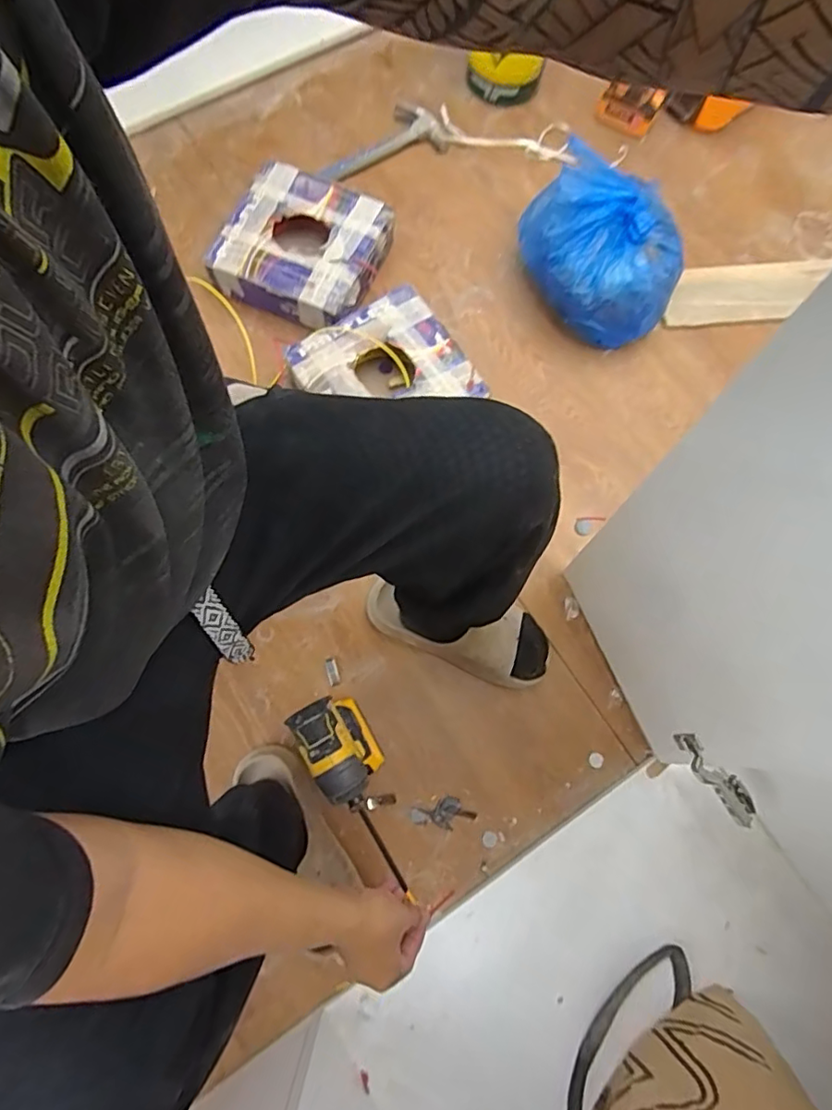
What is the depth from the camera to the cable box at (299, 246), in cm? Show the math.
Opposite edges: (223, 224), (371, 284)
True size across the line of sight ≈ 29.5 cm
Size in the image = √((371 − 223)² + (284 − 224)²) = 160 px
Focal length ≈ 550 px
Depth = focal length × true size / size in the image = 550 × 29.5 / 160 = 101.4 cm
